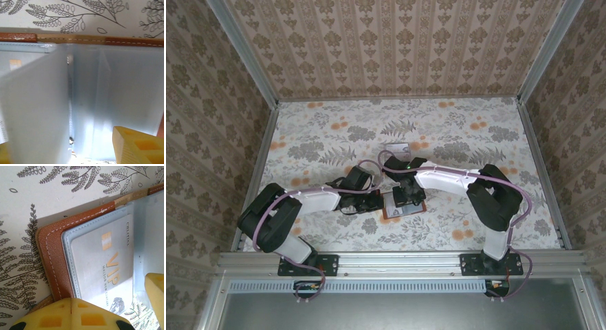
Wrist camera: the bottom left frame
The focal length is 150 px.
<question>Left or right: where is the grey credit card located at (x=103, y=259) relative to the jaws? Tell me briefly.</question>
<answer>Confirmed: right.</answer>
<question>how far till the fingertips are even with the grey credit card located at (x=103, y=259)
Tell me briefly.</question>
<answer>It's 0.016 m.</answer>
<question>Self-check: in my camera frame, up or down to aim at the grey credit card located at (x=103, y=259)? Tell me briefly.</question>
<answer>That's a move up.</answer>
